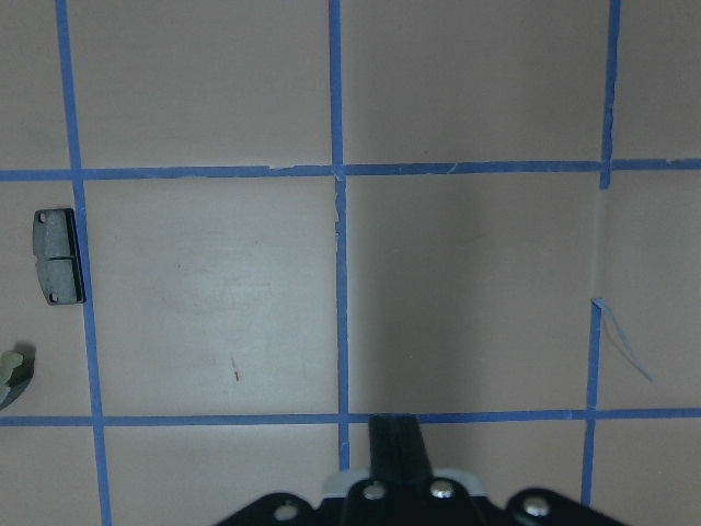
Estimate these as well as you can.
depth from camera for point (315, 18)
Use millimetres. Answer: It's 442mm away.
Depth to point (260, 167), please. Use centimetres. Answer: 46.0cm, roughly.
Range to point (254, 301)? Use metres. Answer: Its depth is about 0.479m.
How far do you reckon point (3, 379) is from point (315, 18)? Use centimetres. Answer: It comes to 42.8cm.
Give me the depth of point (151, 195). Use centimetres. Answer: It's about 46.4cm away.
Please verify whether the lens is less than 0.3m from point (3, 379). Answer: No.
